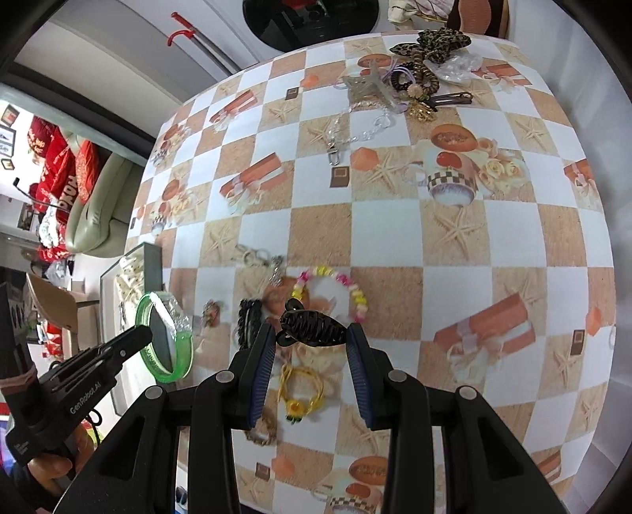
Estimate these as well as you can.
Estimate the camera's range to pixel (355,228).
around 0.227 metres
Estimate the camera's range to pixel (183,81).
around 0.663 metres
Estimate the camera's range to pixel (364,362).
around 0.083 metres
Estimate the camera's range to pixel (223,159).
around 0.318 metres
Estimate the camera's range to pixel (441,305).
around 0.186 metres
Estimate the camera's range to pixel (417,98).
around 0.214 metres
